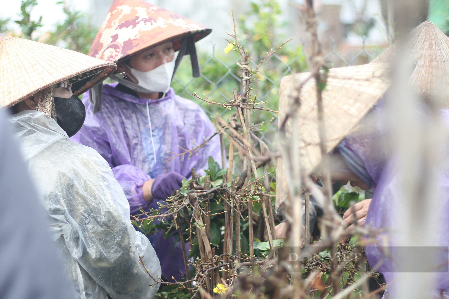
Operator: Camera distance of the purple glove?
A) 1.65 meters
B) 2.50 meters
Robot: A
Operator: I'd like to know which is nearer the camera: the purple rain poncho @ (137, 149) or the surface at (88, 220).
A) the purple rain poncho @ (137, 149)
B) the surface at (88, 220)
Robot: B
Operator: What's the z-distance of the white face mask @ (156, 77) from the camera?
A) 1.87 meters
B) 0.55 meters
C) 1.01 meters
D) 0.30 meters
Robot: A
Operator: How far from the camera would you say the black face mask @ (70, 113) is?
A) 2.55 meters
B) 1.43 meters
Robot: B
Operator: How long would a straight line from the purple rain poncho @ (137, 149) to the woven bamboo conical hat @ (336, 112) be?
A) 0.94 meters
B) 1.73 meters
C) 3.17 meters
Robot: A
